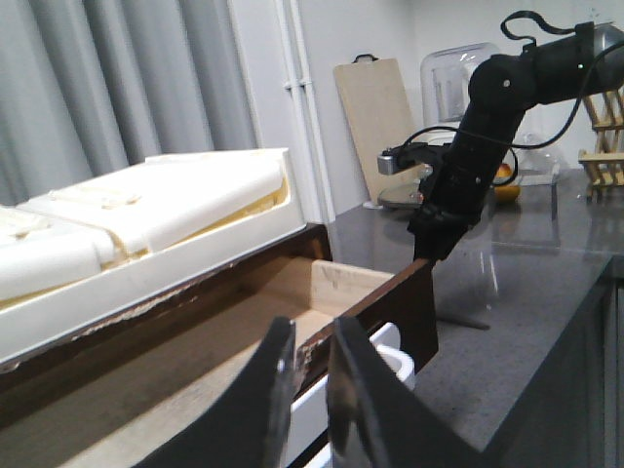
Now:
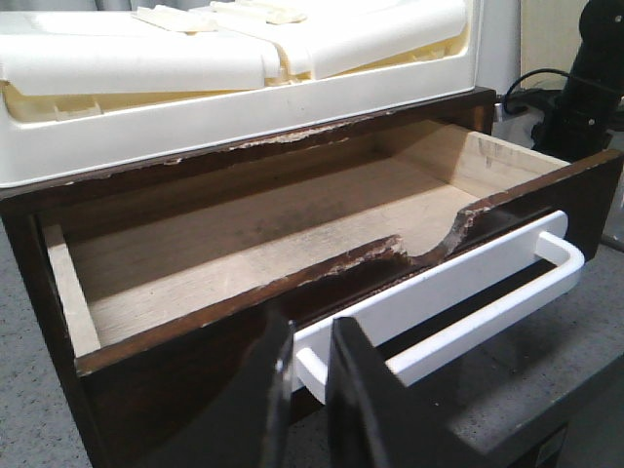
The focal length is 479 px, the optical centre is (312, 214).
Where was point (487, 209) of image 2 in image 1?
[320, 341]
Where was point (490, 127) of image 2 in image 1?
[329, 252]
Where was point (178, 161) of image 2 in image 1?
[17, 366]
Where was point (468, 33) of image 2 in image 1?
[287, 185]
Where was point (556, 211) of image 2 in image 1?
[385, 324]
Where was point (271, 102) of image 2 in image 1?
[111, 284]
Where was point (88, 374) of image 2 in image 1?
out of view
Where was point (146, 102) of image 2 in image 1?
out of view
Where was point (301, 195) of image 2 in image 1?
[170, 355]
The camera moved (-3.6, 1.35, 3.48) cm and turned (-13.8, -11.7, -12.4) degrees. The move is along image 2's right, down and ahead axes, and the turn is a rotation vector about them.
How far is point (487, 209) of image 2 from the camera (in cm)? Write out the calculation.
Same point in image 1: (320, 341)
Lens distortion: small
Without the rotation = (320, 341) rotated by (13.8, 11.7, 12.4) degrees = (402, 234)
Disparity in x = 402 − 487 = -85 px
Pixels from centre = 402 − 312 = 90 px
Depth = (focal length × move right − pixels from centre × move ahead) / disparity = (479 × (-3.6) − 90 × 3.48) / (-85) = (-1724.4 − 313.2) / (-85) = -2037.6 / (-85) = 24.0 cm
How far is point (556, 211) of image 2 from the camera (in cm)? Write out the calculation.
Same point in image 1: (385, 324)
Lens distortion: small
Without the rotation = (385, 324) rotated by (13.8, 11.7, 12.4) degrees = (472, 234)
Disparity in x = 472 − 556 = -84 px
Pixels from centre = 472 − 312 = 160 px
Depth = (focal length × move right − pixels from centre × move ahead) / disparity = (479 × (-3.6) − 160 × 3.48) / (-84) = (-1724.4 − 556.8) / (-84) = -2281.2 / (-84) = 27.2 cm
